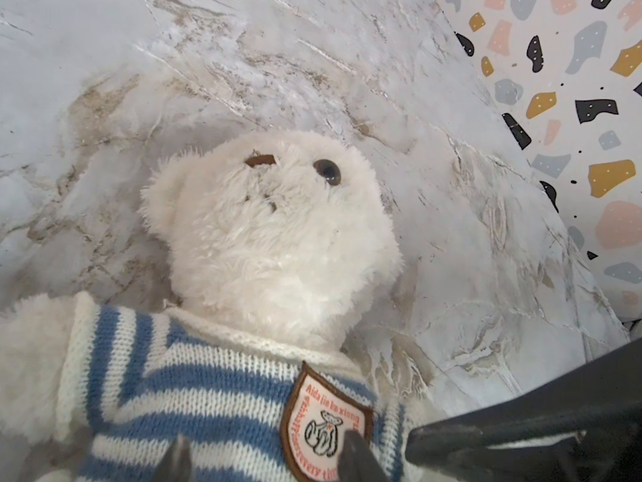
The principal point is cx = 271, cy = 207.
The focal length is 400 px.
(1) How is the teddy bear positioned relative to the gripper's fingertips? Answer with x, y, z in millimeters, where the camera axes are x forward, y left, z up.
Solution: [54, 12, 3]
(2) What is the 3D position of the small badge relative to the camera, given as x, y, z in millimeters with axes x forward, y left, z up?
Solution: [144, -19, -62]
